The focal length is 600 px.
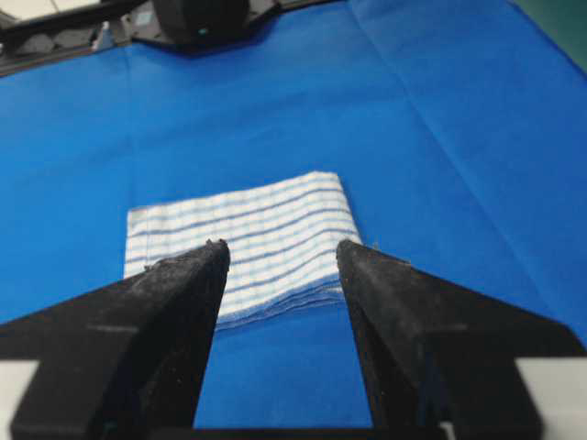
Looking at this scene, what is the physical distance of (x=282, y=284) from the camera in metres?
0.429

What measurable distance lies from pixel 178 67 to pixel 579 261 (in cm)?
51.1

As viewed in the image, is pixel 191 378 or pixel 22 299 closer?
pixel 191 378

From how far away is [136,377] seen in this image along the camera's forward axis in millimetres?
88

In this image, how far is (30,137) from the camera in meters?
0.660

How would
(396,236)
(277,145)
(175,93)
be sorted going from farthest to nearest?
(175,93), (277,145), (396,236)

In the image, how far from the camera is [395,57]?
66.6cm

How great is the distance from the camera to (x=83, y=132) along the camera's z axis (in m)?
0.650

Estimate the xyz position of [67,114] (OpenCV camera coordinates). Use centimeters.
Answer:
(-25.6, -13.2, 68.7)

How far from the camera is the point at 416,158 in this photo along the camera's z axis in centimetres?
53.2

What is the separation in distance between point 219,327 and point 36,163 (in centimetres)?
32.2

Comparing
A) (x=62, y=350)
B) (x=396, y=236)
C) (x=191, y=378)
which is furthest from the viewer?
(x=396, y=236)

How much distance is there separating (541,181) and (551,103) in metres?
0.118

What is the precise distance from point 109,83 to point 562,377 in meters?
0.722

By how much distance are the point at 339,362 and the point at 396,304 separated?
0.301 meters

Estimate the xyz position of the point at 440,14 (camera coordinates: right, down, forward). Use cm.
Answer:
(18.3, -26.1, 72.4)

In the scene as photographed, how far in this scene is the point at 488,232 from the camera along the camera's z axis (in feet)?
1.486

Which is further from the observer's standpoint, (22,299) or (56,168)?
(56,168)

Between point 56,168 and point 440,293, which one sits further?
point 56,168

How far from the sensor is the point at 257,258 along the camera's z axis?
456mm

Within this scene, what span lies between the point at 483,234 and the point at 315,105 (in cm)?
24.4

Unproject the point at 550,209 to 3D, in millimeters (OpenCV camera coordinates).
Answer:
(201, -15, 460)

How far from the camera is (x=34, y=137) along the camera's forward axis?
2.162 ft
